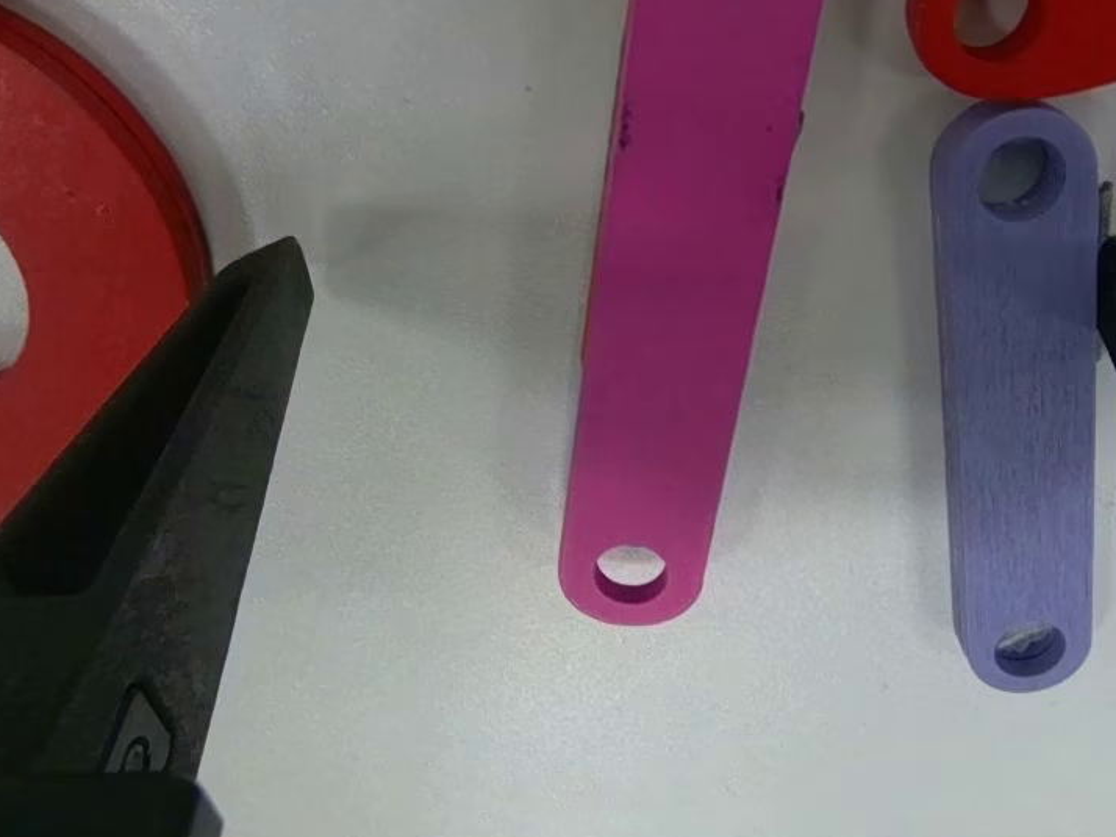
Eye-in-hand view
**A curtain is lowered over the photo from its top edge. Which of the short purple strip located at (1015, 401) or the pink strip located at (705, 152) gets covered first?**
the pink strip

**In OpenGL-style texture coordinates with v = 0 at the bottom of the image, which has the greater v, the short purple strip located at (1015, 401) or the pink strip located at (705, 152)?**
the pink strip

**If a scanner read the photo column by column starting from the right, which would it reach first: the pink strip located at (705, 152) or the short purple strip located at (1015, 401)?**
the short purple strip

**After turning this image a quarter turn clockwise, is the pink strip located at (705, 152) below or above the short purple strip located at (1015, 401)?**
above

